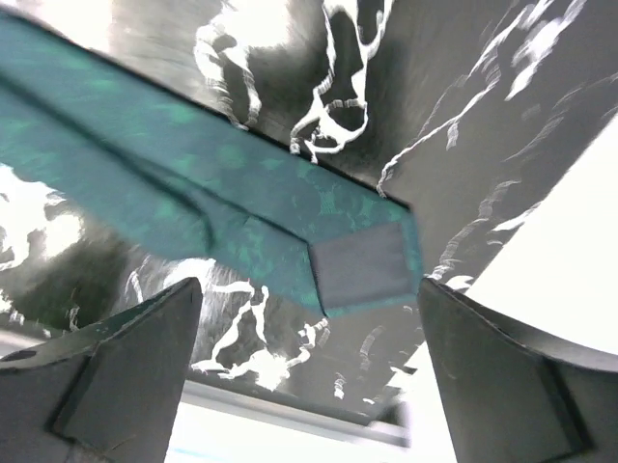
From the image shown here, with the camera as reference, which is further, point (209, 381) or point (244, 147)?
point (209, 381)

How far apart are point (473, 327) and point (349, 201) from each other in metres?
0.098

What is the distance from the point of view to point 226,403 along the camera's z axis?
280 mm

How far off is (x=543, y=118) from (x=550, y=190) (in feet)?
0.126

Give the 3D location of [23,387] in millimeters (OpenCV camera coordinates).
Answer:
(-45, 24, 58)

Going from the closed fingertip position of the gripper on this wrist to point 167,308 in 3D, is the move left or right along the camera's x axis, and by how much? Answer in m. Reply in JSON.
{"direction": "left", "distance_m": 0.043}

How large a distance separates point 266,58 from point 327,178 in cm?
5.9

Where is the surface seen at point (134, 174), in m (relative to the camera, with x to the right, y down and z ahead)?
(-0.086, -0.030, 0.181)

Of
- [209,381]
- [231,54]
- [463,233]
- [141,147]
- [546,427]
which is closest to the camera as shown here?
[546,427]

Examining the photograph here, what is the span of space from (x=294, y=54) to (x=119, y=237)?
5.16 inches

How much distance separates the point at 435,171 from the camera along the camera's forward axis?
0.591ft

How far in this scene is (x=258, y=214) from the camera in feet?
0.630

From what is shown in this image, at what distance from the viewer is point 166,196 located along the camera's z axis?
0.183m

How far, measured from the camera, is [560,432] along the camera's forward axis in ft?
0.214

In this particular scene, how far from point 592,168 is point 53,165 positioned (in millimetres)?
256

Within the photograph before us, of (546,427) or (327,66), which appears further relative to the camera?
(327,66)

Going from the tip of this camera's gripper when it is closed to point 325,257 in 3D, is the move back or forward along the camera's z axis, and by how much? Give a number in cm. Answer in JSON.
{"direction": "forward", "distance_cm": 5.7}

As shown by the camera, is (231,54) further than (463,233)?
No

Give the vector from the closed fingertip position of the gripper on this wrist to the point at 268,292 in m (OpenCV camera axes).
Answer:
(-0.024, 0.014, 0.072)

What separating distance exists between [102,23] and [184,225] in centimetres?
9.0

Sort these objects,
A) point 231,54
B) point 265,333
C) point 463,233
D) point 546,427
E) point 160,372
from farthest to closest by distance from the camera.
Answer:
point 265,333 > point 463,233 > point 231,54 > point 160,372 > point 546,427

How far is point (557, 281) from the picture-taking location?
0.708 ft

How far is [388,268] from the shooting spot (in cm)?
21.0

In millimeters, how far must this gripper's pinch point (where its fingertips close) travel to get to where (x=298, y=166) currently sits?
59

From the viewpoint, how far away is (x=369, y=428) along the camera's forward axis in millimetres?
304

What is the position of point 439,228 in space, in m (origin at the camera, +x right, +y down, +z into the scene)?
(0.066, -0.004, 0.197)

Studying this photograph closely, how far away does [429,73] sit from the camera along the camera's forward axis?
157 millimetres
